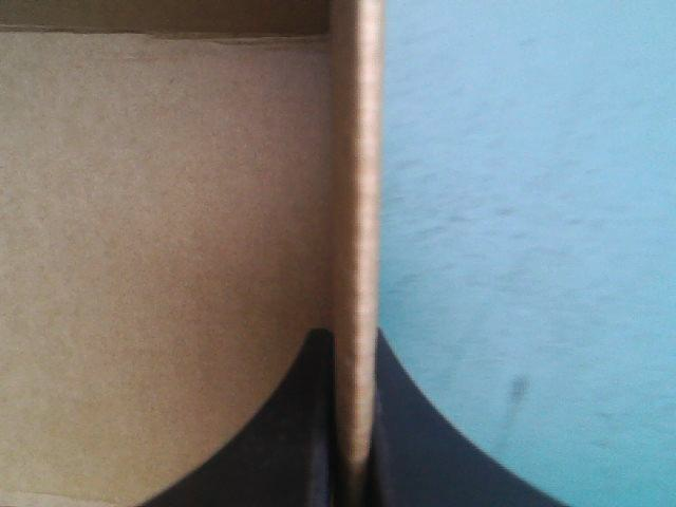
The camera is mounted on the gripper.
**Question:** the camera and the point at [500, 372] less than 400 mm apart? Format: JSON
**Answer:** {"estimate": true}

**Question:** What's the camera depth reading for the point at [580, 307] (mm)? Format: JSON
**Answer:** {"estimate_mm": 226}

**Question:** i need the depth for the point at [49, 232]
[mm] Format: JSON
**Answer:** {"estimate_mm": 191}

